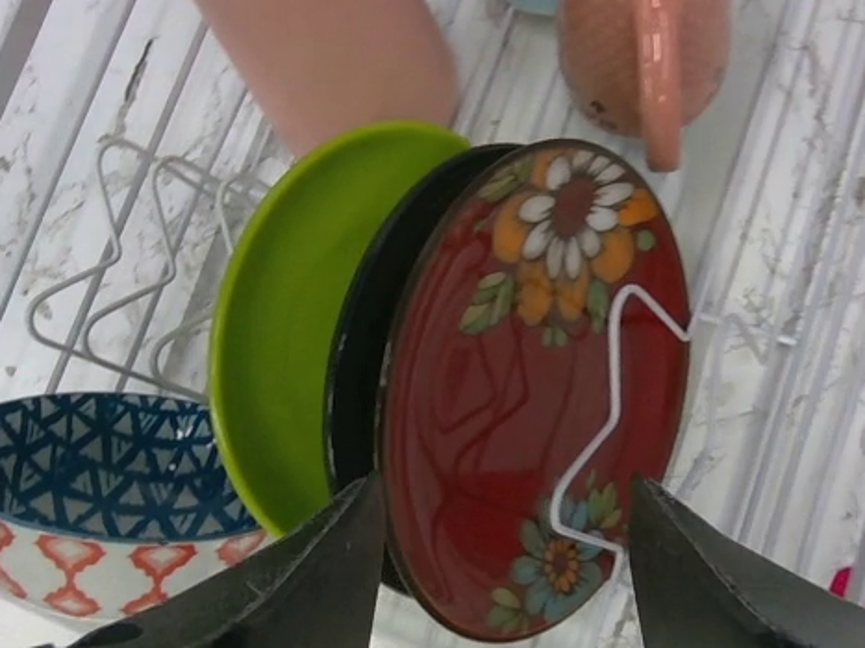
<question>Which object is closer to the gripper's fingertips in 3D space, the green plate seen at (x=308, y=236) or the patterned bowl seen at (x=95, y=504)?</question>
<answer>The green plate.</answer>
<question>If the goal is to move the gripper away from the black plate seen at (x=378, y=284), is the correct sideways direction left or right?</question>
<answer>Right.</answer>
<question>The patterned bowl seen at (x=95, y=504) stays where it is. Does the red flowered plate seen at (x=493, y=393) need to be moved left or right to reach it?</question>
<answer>Left.</answer>
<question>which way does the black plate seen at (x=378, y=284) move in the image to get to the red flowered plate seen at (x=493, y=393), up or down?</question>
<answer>Down.</answer>
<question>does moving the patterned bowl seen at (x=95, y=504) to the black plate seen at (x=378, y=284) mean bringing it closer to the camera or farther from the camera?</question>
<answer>Closer.</answer>
